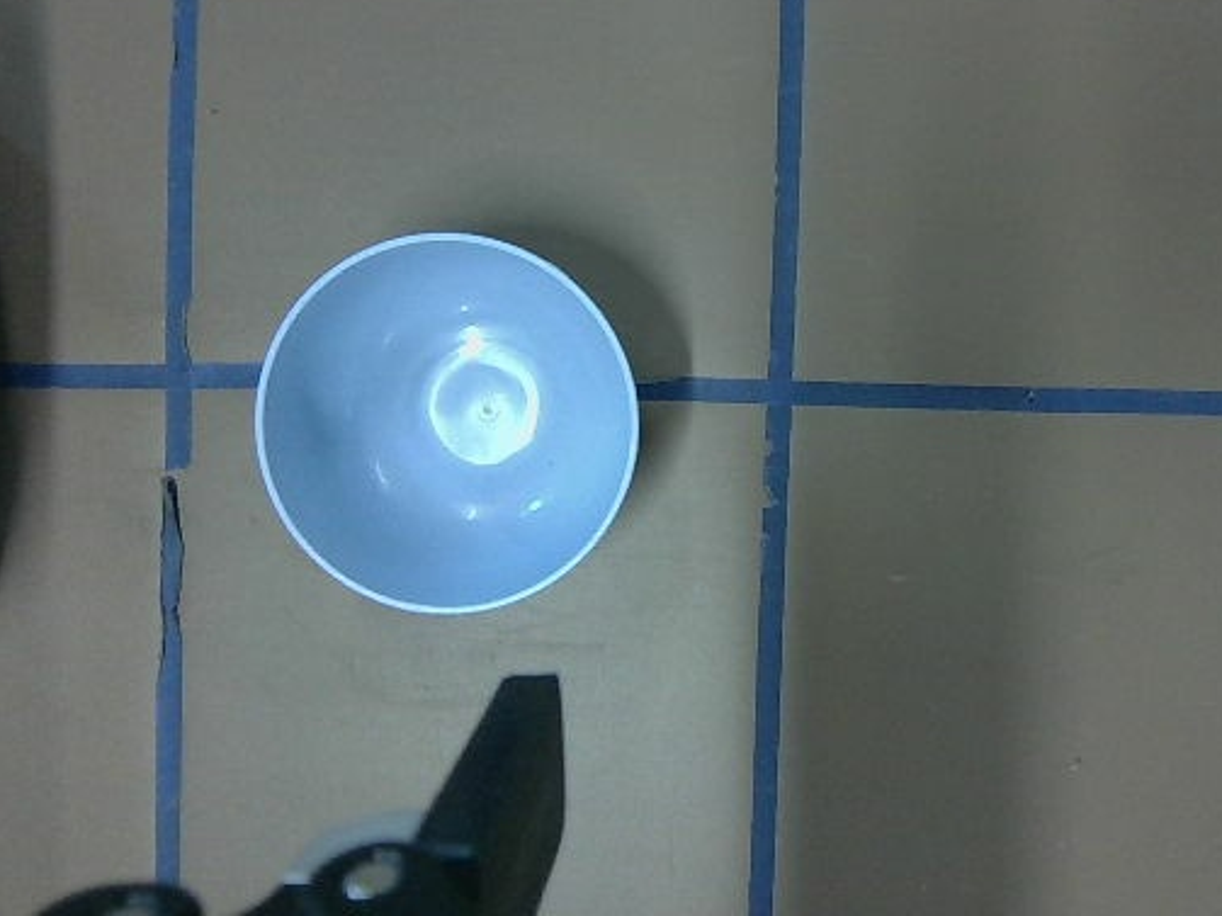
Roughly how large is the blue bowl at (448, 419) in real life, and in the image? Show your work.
True size ≈ 13.5 cm
Opposite edges: (256, 422), (637, 422)
Size in the image = 637 - 256 = 381 px
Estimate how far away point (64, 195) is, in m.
0.453
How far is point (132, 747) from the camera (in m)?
0.460
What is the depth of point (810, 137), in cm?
45.3
